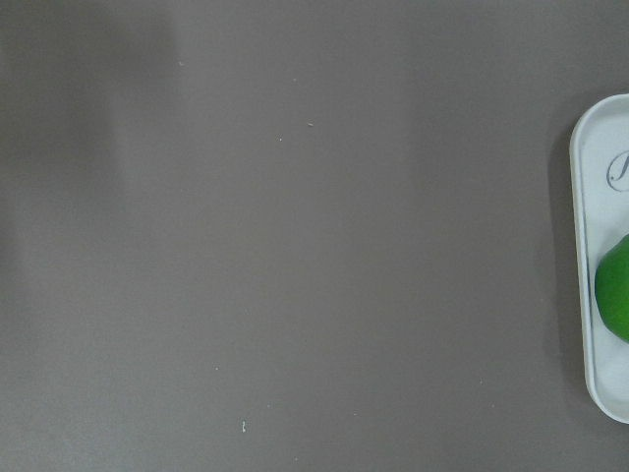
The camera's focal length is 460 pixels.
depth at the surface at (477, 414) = 31.7 cm
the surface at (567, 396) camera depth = 32.0 cm
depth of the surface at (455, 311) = 31.2 cm
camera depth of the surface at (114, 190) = 29.5 cm
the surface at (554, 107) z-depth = 30.6 cm
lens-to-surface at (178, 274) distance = 30.1 cm
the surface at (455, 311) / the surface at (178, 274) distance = 18.8 cm
